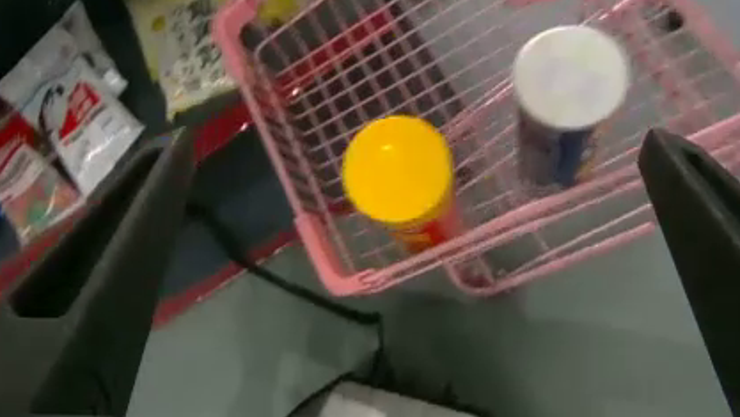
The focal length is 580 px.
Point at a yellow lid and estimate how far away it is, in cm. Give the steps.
Pixel: (398, 169)
Endpoints: (343, 171), (451, 171)
Apparent size = 451 − 343 = 108 px
Actual size ≈ 6.7 cm
Distance = focal length × actual size ÷ apparent size = 580 × 6.7 ÷ 108 = 36.0 cm
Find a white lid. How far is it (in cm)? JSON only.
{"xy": [568, 84], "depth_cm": 35.3}
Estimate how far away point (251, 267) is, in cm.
120.6
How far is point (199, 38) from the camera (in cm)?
79.1
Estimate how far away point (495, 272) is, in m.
1.022
